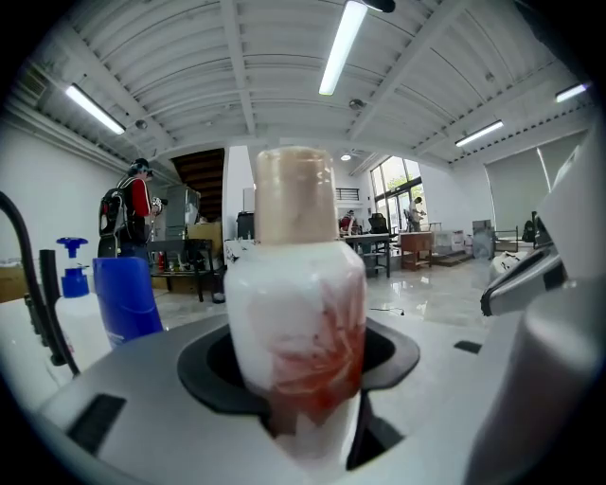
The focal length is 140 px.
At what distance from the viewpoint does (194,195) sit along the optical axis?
2.43 meters

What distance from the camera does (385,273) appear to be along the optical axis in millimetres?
2510

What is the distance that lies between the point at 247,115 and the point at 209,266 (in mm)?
2508

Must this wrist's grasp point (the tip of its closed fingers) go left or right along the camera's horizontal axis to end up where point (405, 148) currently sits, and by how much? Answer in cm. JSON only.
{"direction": "right", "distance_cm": 250.5}

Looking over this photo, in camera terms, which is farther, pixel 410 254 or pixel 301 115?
pixel 410 254

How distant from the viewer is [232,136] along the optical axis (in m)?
2.02

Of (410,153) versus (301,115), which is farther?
(410,153)

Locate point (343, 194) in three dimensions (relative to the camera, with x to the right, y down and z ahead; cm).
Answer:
(173.8, -196.5, 588.1)

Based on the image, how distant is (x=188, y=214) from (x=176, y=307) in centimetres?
169.5

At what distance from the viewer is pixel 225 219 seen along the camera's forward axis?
2267mm

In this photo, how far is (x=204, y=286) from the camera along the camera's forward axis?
205.6cm

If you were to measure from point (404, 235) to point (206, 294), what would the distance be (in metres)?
3.80

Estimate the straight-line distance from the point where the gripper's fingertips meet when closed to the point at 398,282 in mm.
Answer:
2438

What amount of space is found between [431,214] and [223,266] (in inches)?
256.50

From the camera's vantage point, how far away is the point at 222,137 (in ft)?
6.51

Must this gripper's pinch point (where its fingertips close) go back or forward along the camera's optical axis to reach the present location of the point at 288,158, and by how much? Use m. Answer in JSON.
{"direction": "back", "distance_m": 0.052}

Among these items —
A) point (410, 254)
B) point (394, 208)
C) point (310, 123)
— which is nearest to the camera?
point (310, 123)

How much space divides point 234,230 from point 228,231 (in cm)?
32.9

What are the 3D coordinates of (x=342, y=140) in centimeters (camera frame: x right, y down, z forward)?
(77.6, -196.7, 243.4)

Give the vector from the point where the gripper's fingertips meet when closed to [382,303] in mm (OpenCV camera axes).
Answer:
(871, 655, 1282)

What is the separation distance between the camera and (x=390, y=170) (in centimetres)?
549.1

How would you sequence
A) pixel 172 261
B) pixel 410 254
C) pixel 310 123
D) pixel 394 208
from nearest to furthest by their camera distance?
pixel 172 261
pixel 310 123
pixel 410 254
pixel 394 208

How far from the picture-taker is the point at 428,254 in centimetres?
265.4

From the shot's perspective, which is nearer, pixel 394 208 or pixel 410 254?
pixel 410 254

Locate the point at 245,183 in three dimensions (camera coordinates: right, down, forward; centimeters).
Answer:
(-155.4, -154.5, 357.5)

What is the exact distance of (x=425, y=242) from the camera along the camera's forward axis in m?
2.42

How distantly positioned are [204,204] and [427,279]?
17.186 ft
